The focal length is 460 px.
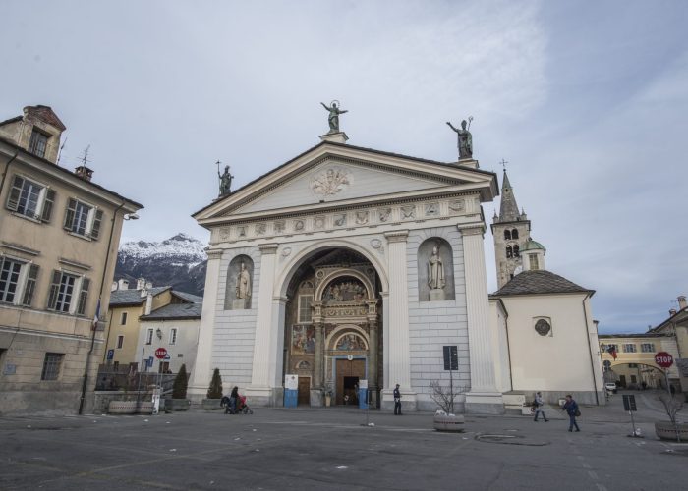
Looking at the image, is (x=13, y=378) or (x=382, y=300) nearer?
(x=13, y=378)

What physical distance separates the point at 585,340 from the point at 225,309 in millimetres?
24058

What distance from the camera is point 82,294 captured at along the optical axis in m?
20.6

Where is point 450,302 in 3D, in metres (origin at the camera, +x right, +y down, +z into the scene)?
(5.62, 3.03, 24.34)

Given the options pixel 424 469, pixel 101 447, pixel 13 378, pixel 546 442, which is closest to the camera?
pixel 424 469

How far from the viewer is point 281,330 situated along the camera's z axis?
28.6 metres

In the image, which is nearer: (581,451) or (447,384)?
(581,451)

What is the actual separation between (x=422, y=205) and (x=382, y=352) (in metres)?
8.86

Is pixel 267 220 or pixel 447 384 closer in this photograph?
pixel 447 384

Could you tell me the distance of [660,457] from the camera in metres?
10.3

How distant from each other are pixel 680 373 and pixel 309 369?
31350 mm

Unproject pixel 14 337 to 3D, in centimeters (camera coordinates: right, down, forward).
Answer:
(-1255, 350, 1756)

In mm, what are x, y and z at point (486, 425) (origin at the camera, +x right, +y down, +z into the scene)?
(5235, 6648, 17016)

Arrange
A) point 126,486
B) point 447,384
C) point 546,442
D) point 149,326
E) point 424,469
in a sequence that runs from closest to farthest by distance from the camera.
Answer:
point 126,486 < point 424,469 < point 546,442 < point 447,384 < point 149,326

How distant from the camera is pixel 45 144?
21031 millimetres

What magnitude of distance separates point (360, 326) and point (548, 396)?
1385cm

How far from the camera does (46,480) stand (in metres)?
6.80

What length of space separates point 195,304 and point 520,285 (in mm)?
29620

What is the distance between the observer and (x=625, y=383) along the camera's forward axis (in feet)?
236

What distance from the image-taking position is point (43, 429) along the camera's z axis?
13102 mm

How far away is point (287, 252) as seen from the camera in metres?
29.1

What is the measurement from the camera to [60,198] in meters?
20.0

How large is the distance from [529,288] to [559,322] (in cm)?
326
